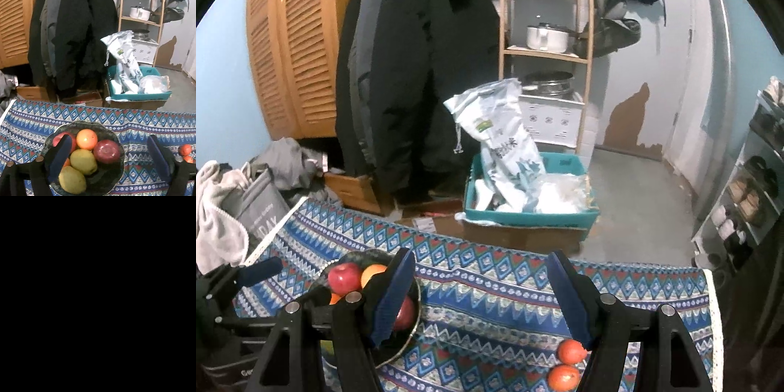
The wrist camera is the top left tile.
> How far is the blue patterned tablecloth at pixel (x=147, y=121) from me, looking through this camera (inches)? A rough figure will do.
About 15 inches from the camera.
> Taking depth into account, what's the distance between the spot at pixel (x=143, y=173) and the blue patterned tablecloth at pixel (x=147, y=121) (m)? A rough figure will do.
Around 0.20 metres, point to point.
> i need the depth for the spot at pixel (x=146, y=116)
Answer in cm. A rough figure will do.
Depth: 40 centimetres.
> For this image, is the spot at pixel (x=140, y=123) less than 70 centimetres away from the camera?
yes
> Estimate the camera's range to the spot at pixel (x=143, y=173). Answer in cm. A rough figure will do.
25 centimetres from the camera.
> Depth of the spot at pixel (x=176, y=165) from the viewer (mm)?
Roughly 57 millimetres from the viewpoint.
